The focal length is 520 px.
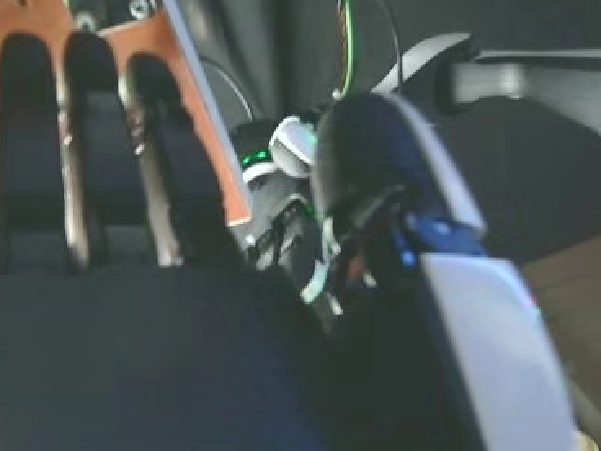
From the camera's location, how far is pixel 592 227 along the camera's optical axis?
4.121 feet

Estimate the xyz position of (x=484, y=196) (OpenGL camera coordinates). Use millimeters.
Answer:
(371, 59, -1125)

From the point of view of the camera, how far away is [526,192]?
1.15 metres

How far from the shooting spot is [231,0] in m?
0.77

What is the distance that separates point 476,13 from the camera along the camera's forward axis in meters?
0.93

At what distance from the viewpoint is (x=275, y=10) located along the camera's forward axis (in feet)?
2.63

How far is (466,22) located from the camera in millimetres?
931

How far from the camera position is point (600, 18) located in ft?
3.34

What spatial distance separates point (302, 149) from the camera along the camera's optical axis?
307mm

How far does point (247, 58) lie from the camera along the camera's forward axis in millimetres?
821
